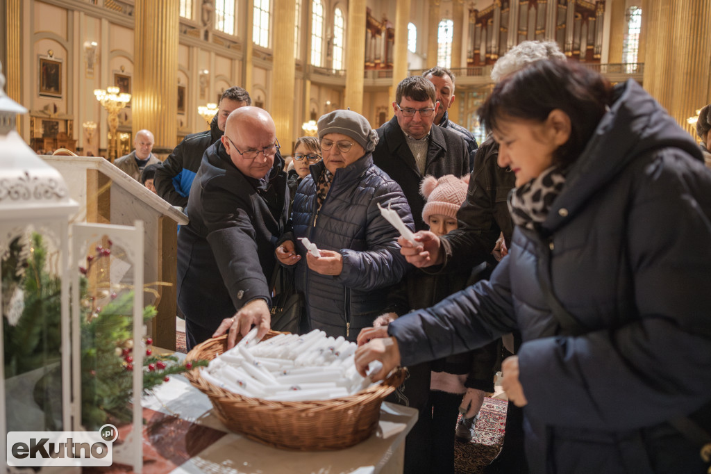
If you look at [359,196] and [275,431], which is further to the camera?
[359,196]

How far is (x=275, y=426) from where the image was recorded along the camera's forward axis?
3.88 feet

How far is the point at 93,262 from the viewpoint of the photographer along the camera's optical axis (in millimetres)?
1134

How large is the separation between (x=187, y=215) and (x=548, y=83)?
170 centimetres

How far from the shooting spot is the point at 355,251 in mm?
1880

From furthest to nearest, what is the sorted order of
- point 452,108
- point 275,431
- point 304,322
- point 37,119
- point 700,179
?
point 452,108, point 37,119, point 304,322, point 275,431, point 700,179

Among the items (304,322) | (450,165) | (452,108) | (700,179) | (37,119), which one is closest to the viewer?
(700,179)

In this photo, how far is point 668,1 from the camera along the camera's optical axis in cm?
1310

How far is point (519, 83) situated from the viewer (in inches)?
41.7

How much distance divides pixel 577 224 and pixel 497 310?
0.39 meters

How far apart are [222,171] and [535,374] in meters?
1.42

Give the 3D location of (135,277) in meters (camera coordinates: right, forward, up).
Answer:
(-0.39, 1.01, -0.07)

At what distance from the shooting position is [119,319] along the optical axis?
1.09 metres

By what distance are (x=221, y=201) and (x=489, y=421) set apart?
200 centimetres

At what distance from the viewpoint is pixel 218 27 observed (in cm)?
1702

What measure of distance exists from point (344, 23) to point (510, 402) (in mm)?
22436

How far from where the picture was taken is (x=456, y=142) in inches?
113

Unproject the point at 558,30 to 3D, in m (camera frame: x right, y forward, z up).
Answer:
(7.70, 21.86, 7.83)

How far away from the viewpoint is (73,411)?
1054mm

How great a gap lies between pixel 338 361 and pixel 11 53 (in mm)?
11987

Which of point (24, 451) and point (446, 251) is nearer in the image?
point (24, 451)

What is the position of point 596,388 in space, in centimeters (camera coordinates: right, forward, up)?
(41, 98, -26)

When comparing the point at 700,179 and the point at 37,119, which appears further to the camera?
the point at 37,119
